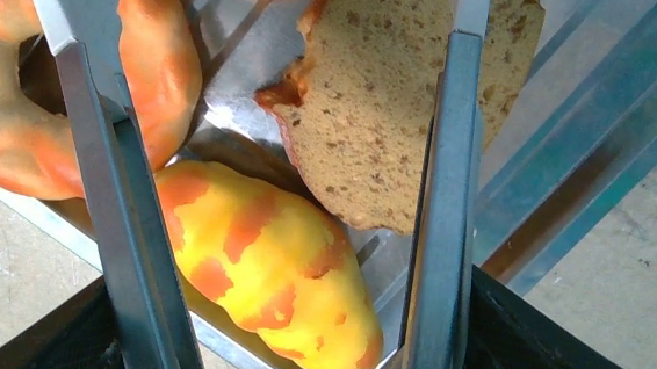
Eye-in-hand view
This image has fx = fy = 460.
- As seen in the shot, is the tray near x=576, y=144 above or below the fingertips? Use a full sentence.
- The tray near x=576, y=144 appears above the fingertips in the shot.
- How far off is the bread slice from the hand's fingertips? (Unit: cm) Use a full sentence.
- The bread slice lies roughly 9.3 centimetres from the fingertips.
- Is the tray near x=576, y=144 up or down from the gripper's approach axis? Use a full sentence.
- In the gripper's frame, the vertical direction toward the tray near x=576, y=144 is down.
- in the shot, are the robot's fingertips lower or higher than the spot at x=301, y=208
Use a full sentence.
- In the shot, the robot's fingertips appear lower than the spot at x=301, y=208.
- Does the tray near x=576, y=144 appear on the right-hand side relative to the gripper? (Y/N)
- Y
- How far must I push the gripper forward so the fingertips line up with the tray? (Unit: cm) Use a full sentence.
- In the pointing direction, the distance still to close between the jaws and the tray is 10.6 centimetres.
